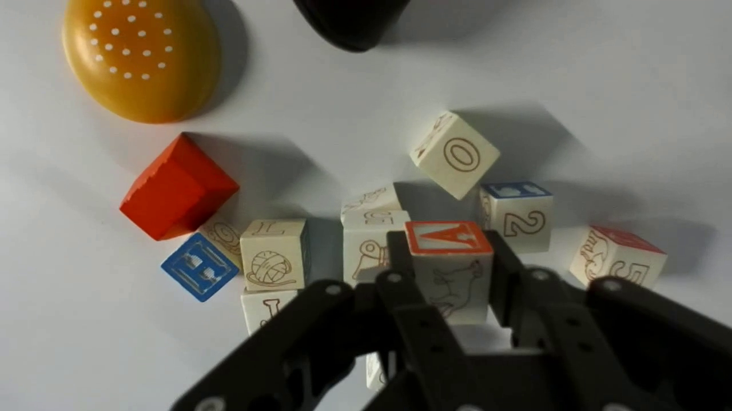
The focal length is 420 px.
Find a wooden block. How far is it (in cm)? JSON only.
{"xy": [181, 189], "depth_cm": 19.8}
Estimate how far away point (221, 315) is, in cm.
26.0
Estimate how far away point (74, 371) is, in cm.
27.1
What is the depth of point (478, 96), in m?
0.220
